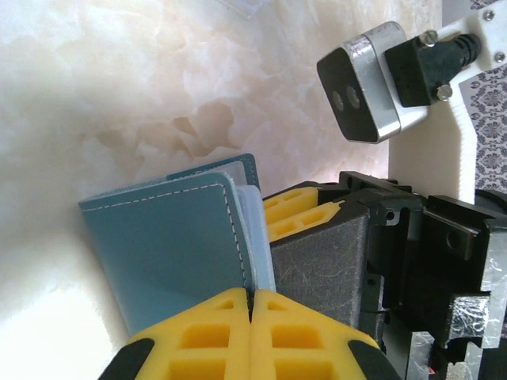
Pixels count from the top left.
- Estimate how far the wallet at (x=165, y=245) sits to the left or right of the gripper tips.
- Left: 27 millimetres.
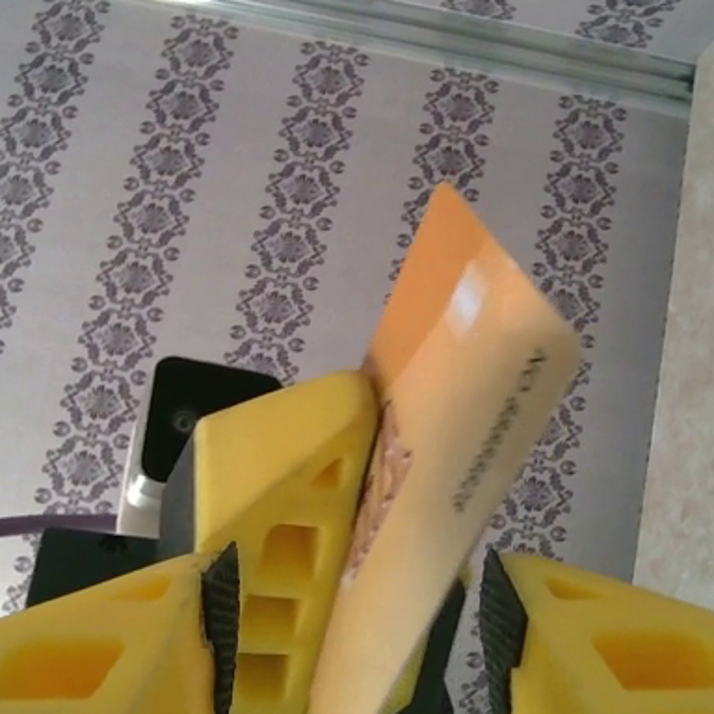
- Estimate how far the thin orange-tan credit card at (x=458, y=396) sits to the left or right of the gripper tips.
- Right: 14 millimetres.
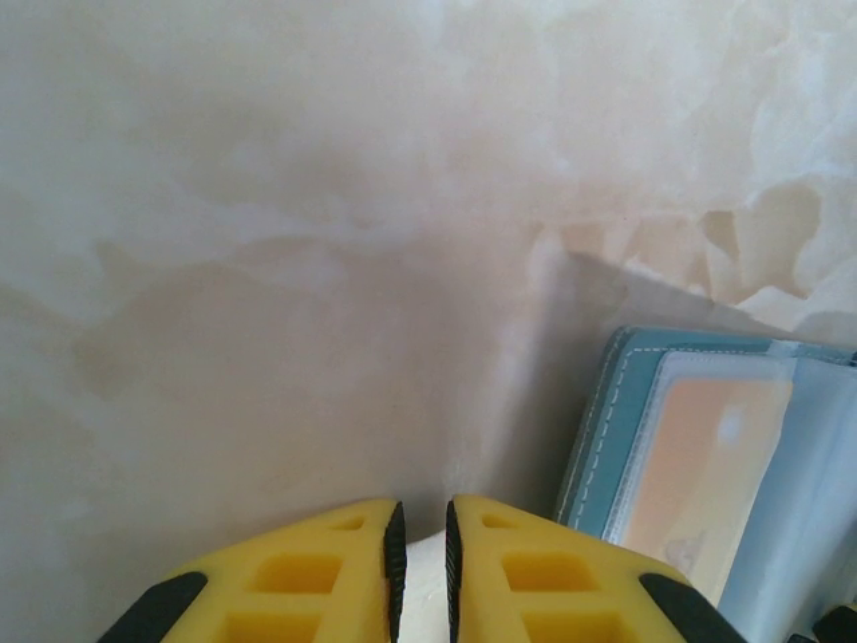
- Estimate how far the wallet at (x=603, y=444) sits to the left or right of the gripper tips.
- Right: 30 millimetres.
